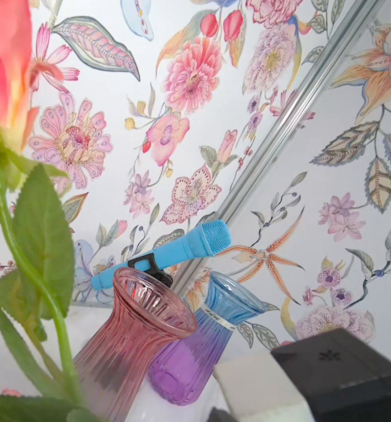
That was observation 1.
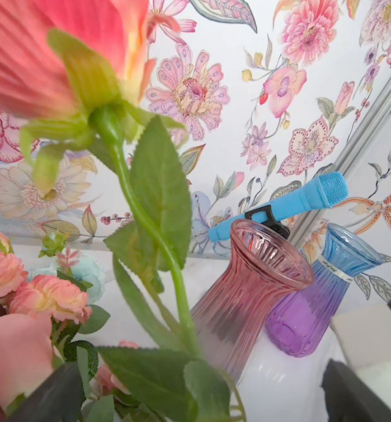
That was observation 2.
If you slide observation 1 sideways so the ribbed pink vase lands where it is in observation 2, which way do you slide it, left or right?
Right
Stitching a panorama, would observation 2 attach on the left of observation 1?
Yes
